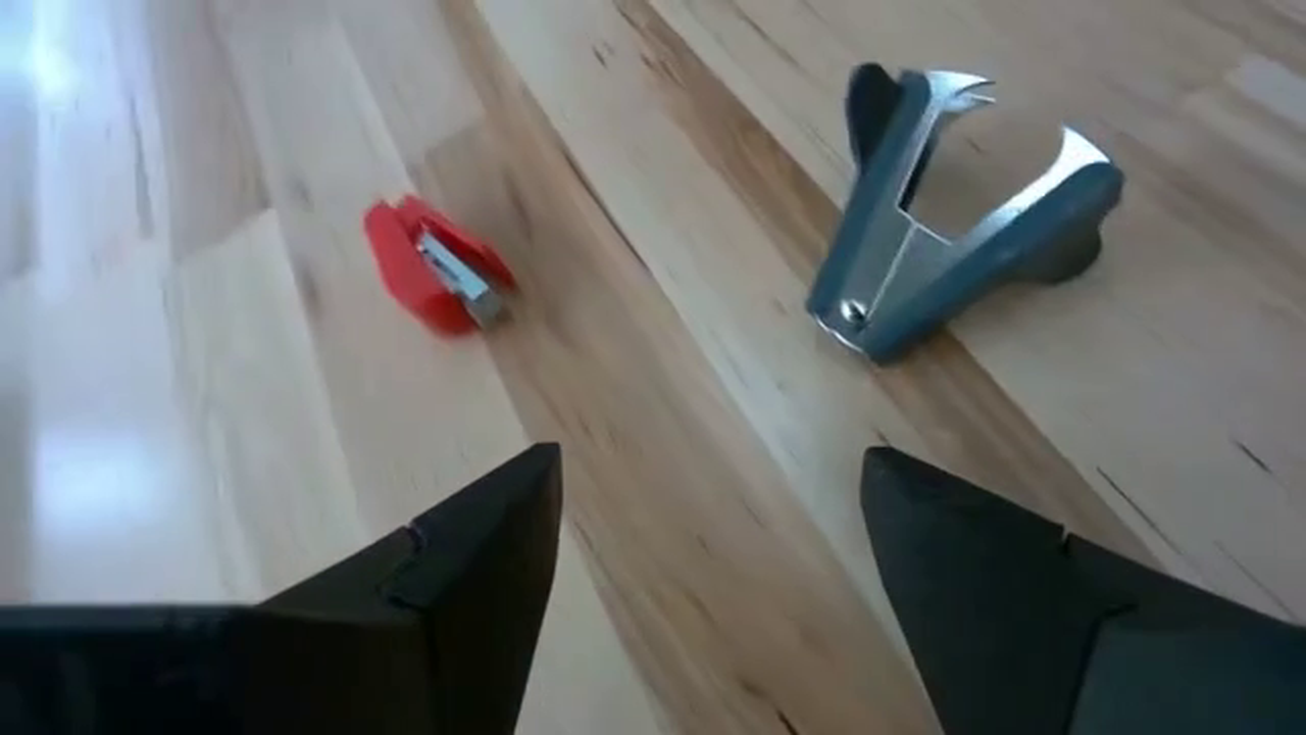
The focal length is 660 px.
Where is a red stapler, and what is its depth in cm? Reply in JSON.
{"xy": [441, 268], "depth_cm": 15.9}
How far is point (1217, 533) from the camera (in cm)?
10.7
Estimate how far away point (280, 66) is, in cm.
24.1
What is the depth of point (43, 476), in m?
0.190
